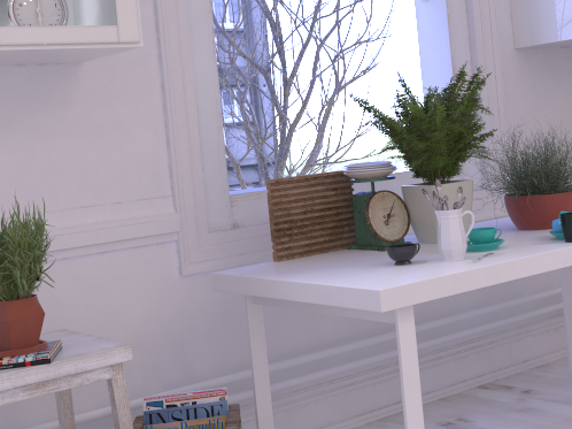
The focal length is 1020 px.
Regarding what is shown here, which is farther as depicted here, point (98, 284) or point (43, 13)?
point (98, 284)

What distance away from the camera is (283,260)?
2954 mm

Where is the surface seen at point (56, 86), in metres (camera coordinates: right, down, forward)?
(-0.64, -0.36, 2.91)

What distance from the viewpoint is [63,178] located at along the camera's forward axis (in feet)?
9.59

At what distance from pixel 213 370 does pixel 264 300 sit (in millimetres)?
463

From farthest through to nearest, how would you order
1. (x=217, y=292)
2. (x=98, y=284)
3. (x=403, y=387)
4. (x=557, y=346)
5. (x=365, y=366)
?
(x=557, y=346) > (x=365, y=366) > (x=217, y=292) > (x=98, y=284) > (x=403, y=387)

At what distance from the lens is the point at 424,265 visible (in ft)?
8.42

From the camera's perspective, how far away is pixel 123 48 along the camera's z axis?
2635 mm

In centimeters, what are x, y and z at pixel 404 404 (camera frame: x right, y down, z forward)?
(27, 43, 235)

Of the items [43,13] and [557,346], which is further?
[557,346]

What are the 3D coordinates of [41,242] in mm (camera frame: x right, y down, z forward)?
(-541, 58, 2358)

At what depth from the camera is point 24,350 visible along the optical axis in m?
2.33

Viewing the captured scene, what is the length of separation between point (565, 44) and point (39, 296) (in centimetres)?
226

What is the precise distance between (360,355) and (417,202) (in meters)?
0.74

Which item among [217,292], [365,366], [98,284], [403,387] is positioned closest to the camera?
[403,387]

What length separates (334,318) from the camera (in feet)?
11.3

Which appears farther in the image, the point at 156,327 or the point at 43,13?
the point at 156,327

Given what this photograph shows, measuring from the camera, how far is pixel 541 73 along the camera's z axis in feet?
13.2

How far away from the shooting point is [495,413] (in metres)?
3.37

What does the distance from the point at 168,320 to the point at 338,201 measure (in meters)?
0.61

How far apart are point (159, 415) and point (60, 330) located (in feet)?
1.12

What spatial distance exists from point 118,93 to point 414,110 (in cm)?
86

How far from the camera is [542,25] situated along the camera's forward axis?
3.80 metres
